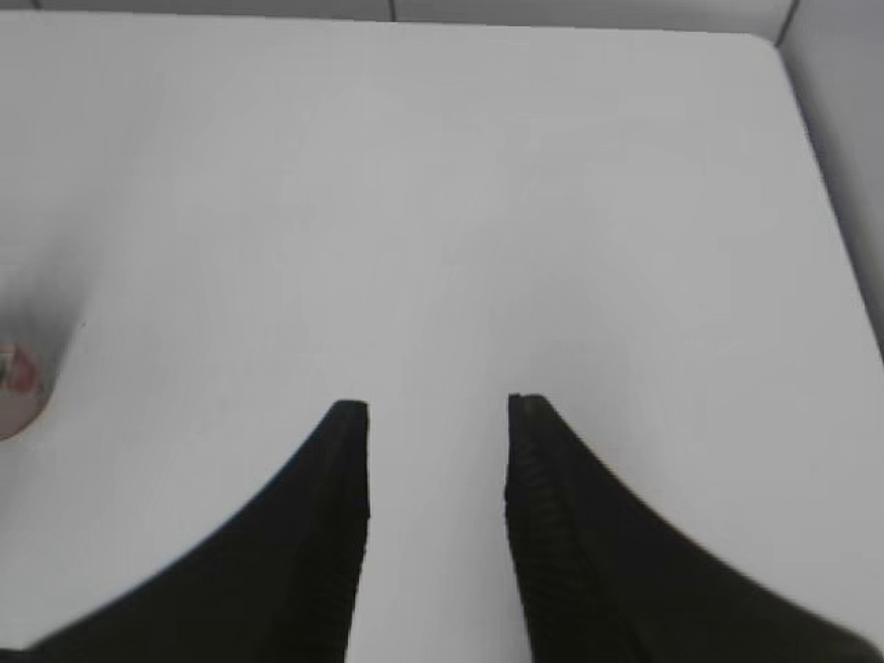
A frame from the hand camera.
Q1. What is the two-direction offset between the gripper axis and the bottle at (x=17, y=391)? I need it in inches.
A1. 10.3 in to the left / 6.1 in down.

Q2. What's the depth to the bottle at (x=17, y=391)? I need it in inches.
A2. 17.0 in.

